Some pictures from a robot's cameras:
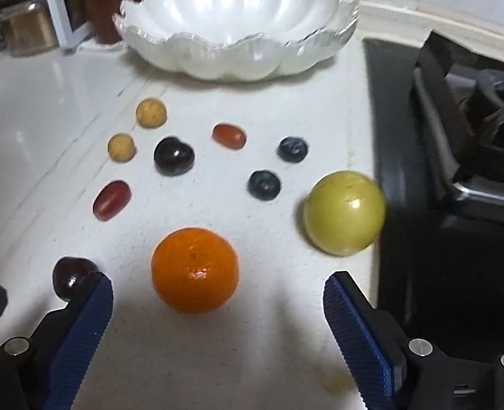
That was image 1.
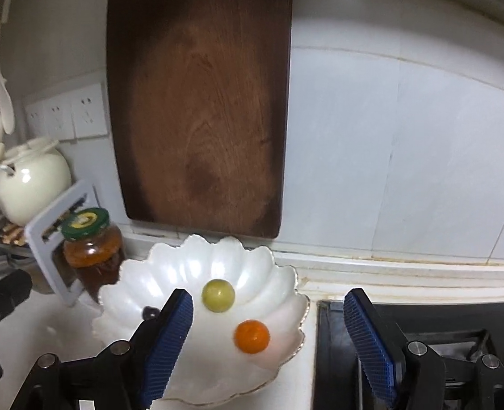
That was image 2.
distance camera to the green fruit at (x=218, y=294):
378mm.
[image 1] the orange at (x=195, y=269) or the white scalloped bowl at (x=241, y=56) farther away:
The white scalloped bowl.
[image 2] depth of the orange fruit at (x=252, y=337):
309mm.
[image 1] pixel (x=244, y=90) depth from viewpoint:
334mm.
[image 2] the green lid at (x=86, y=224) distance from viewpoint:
351mm.
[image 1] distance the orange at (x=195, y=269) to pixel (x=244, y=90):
225mm.
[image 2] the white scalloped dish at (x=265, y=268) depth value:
412mm.
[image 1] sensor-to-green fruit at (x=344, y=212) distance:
181mm.
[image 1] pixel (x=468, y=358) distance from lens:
152mm.
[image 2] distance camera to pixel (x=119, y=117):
366mm.
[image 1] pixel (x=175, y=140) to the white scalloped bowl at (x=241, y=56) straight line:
98mm.
